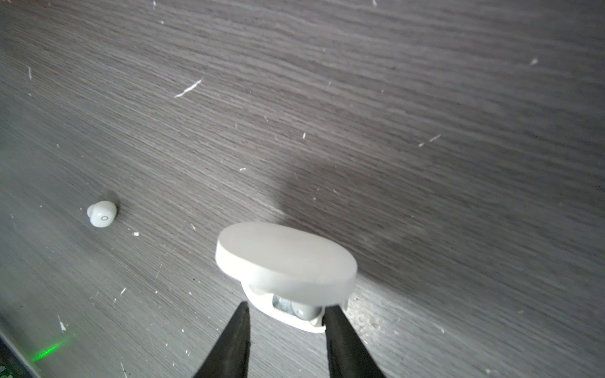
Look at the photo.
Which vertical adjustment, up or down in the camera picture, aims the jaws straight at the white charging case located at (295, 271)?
up
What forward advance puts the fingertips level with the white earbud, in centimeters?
approximately 8.1 centimetres
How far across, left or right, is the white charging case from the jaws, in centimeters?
0.3 centimetres to the right
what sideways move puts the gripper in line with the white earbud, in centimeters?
14.5 centimetres to the left
